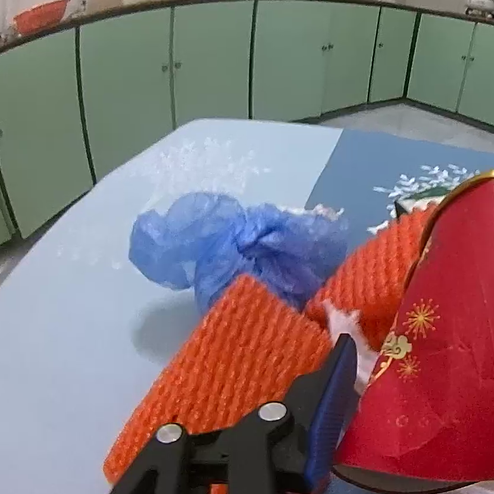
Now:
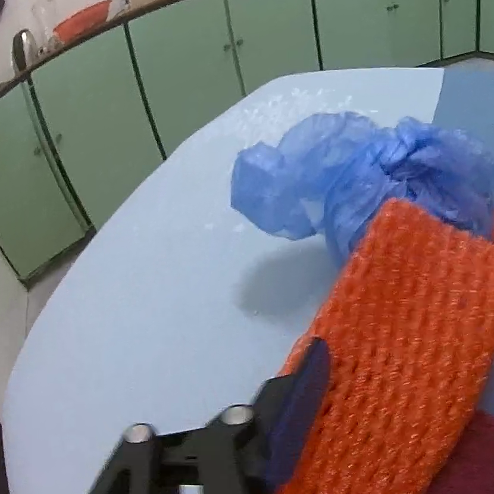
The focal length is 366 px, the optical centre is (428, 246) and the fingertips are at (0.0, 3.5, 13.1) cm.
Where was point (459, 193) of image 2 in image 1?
[296, 270]
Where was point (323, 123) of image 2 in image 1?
[201, 202]
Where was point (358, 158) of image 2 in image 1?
[223, 234]
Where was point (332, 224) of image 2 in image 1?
[198, 286]
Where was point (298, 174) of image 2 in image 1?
[178, 242]
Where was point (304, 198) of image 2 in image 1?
[182, 261]
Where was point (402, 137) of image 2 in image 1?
[256, 223]
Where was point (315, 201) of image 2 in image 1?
[190, 263]
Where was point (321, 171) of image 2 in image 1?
[196, 240]
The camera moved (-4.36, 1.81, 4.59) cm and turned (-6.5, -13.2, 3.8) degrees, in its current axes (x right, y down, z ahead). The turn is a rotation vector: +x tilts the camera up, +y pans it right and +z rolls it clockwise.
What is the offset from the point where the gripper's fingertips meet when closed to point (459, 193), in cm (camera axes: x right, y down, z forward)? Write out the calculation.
Same point in image 1: (296, 270)
Lens distortion: too large to triangulate
Estimated depth ≈ 17.4 cm
Right of the camera = (x - centre x) · depth / focal length = (459 - 428) · 17.4 / 366 = 1.5 cm
Down from the camera = (y - centre y) · depth / focal length = (193 - 246) · 17.4 / 366 = -2.5 cm
From the fingertips = (right, down, depth) - fingertips = (1.5, -2.5, 17.4) - (0.0, 3.5, 13.1) = (1.5, -6.0, 4.3) cm
Between the fingers? no
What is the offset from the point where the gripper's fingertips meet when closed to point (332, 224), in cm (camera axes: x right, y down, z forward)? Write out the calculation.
Same point in image 1: (198, 286)
Lens distortion: too large to triangulate
Estimated depth ≈ 14.8 cm
Right of the camera = (x - centre x) · depth / focal length = (332 - 428) · 14.8 / 366 = -3.9 cm
Down from the camera = (y - centre y) · depth / focal length = (224 - 246) · 14.8 / 366 = -0.9 cm
From the fingertips = (right, down, depth) - fingertips = (-3.9, -0.9, 14.8) - (0.0, 3.5, 13.1) = (-3.9, -4.4, 1.7) cm
Between the fingers? no
